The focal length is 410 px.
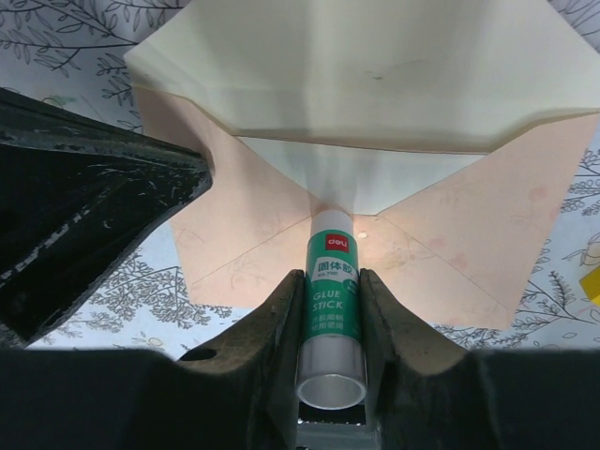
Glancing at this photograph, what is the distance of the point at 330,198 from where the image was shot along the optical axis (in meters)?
0.16

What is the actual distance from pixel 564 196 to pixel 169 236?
0.17 metres

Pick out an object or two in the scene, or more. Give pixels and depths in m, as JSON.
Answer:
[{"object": "envelope", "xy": [496, 235], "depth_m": 0.164}, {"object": "glue stick", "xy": [335, 314], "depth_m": 0.120}]

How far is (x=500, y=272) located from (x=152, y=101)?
0.16 m

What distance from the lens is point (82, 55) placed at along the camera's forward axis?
0.14 meters

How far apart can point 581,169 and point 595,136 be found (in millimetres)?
13

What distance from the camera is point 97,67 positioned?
5.78 inches

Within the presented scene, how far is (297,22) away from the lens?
127mm

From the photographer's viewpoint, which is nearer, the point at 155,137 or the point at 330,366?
the point at 330,366

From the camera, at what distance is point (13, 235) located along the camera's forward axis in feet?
0.37

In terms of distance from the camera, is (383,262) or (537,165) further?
(383,262)

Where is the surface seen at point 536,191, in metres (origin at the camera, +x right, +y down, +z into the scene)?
(0.091, -0.013, 0.149)

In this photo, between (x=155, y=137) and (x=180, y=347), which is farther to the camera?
(x=180, y=347)

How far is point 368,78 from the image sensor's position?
13.4 centimetres

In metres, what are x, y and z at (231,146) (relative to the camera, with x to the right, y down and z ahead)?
(-0.026, -0.029, 0.156)

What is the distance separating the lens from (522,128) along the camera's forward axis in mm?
136

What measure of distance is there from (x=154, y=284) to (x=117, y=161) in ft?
0.33

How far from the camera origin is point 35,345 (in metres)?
0.26
